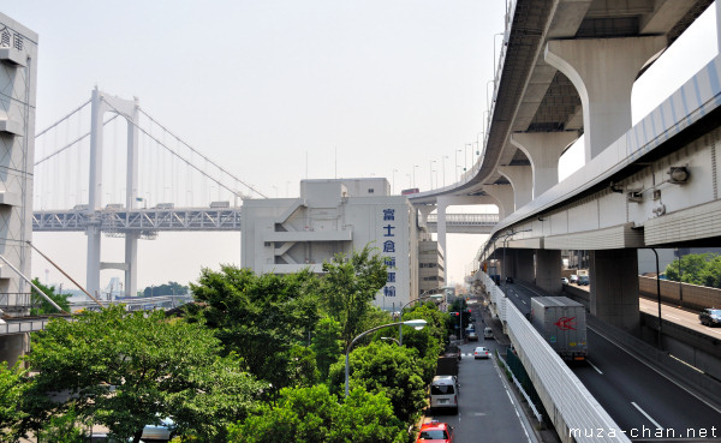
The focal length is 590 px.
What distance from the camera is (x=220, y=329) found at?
26312 mm

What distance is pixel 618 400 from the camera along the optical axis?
67.4 feet

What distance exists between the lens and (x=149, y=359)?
18219mm

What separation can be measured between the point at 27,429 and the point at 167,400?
14.1 feet

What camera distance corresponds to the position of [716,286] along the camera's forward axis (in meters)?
70.8

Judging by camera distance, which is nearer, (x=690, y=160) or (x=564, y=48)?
(x=690, y=160)

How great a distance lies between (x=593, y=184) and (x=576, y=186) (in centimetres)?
319

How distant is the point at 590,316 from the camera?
43281mm

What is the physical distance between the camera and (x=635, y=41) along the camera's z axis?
89.9ft

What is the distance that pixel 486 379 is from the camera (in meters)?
46.3

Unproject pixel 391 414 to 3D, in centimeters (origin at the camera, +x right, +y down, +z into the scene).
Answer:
(89, 563, 1723)

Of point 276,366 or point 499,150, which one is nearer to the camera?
point 276,366

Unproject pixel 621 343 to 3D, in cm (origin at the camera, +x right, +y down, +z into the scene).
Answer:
(1478, 693, 3350)

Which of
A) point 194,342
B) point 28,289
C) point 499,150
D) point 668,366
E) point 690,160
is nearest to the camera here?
point 690,160

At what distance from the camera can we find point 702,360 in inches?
1334

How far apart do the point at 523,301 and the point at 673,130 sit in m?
44.1

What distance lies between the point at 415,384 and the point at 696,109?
16.5 meters

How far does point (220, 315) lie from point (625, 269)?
26736 millimetres

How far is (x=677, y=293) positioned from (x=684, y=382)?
1501 inches

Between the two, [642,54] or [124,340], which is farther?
[642,54]

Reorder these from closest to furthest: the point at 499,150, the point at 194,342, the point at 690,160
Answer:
the point at 690,160, the point at 194,342, the point at 499,150

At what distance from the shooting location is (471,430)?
29562 millimetres

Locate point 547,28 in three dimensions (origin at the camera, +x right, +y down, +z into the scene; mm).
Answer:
(8603, -8907, 27281)
